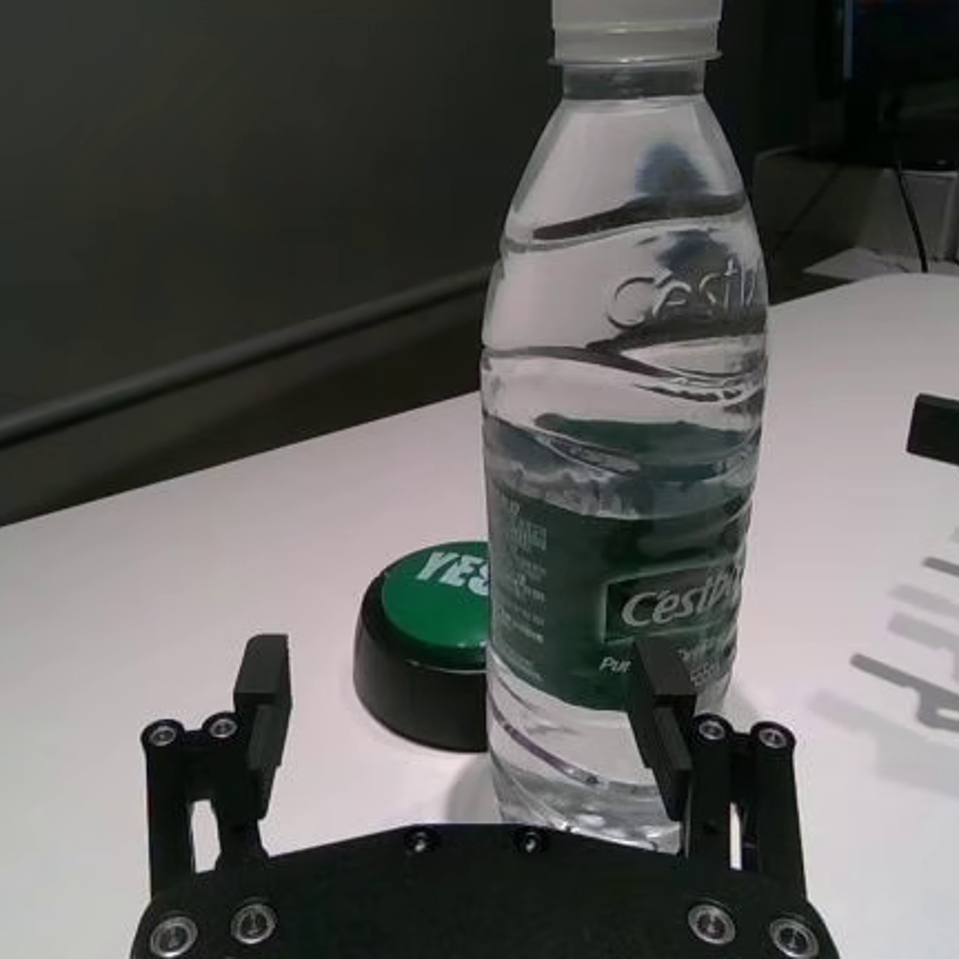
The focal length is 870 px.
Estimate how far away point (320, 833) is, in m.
0.262
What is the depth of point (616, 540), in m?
0.183
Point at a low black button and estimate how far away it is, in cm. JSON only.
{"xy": [427, 655], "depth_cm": 28.5}
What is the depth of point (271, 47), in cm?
79.9
